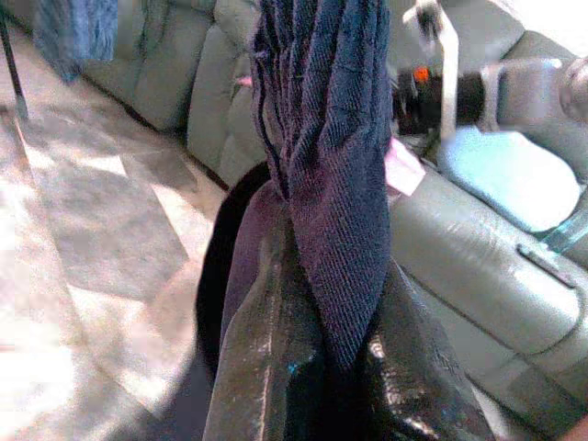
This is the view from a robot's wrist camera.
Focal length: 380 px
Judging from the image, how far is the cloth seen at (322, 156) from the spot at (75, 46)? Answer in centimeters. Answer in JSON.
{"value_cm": 84.9}
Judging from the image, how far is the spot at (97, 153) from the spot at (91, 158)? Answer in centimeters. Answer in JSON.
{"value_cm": 3.7}
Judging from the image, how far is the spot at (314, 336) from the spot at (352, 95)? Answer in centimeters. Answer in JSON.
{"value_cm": 4.6}
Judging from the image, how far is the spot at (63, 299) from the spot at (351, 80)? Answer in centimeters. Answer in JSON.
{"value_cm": 88.3}
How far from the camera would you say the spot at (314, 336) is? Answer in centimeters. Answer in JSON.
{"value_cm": 5.7}
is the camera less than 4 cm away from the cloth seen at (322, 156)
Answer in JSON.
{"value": false}
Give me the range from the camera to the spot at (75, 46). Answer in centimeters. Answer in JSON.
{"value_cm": 71.7}
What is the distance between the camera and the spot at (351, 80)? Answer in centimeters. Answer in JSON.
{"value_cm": 7.4}
